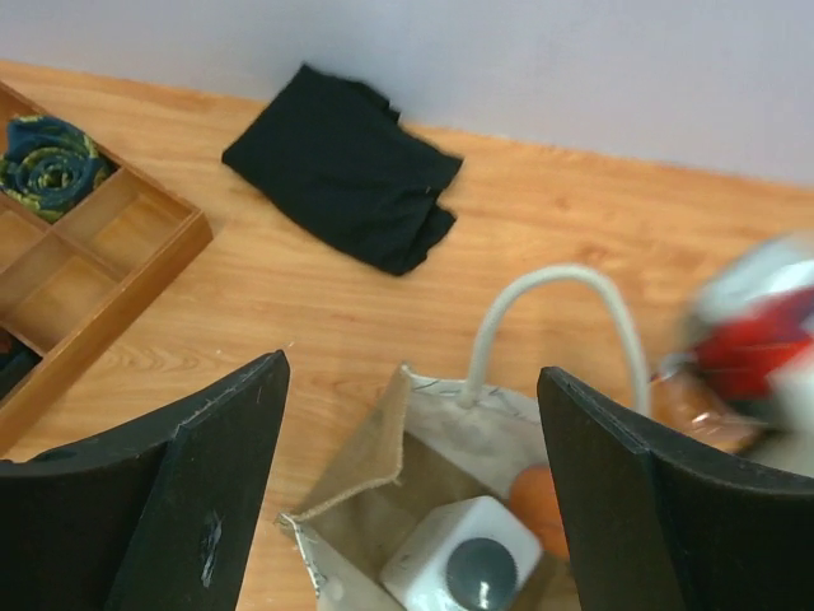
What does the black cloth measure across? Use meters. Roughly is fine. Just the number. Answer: 0.23
